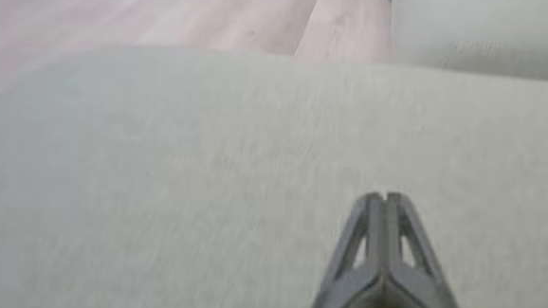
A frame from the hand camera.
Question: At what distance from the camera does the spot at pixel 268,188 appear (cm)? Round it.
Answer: roughly 27 cm

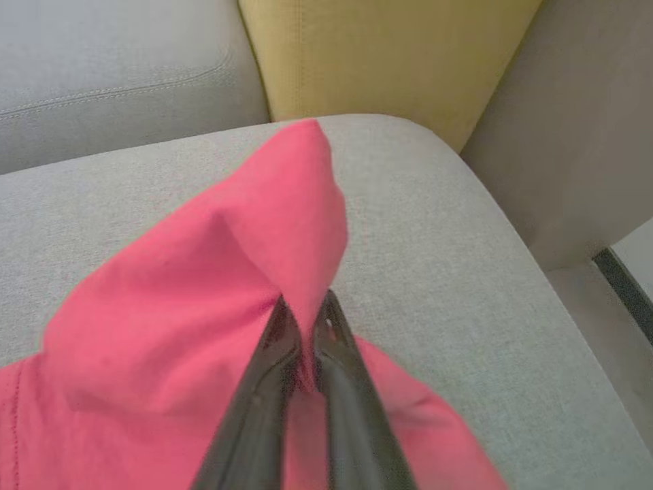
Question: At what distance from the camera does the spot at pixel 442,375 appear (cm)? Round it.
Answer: roughly 19 cm

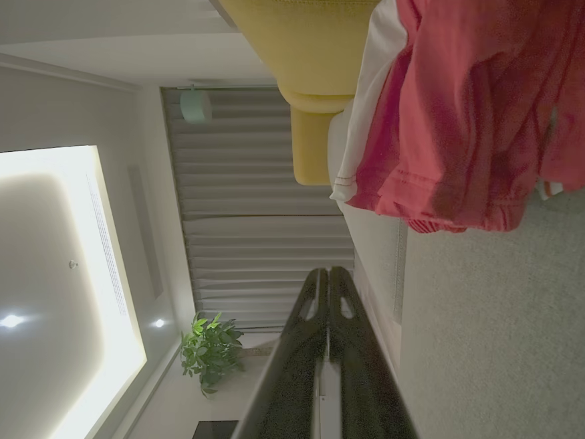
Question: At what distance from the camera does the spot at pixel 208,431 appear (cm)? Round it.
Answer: roughly 285 cm

